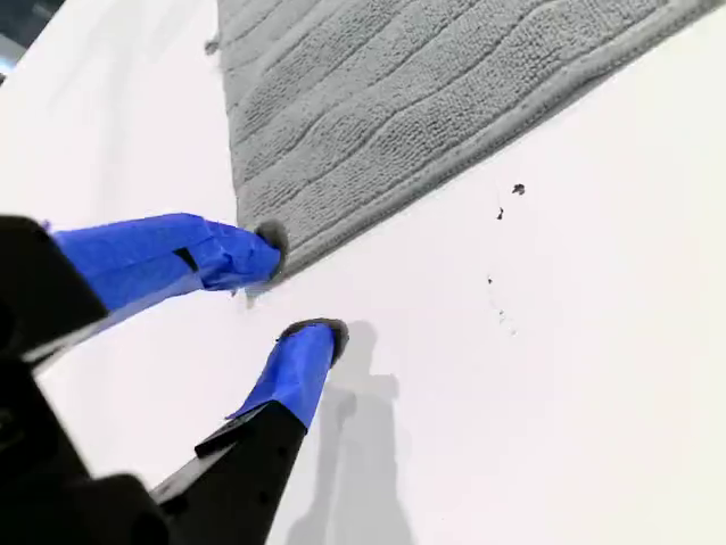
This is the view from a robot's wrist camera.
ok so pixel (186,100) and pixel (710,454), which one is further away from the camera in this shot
Pixel (186,100).
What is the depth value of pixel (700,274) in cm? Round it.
Around 11 centimeters.
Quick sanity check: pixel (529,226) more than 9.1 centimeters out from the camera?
Yes.
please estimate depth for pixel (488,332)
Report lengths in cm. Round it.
Around 14 centimeters.
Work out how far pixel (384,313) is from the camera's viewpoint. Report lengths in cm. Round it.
Around 16 centimeters.
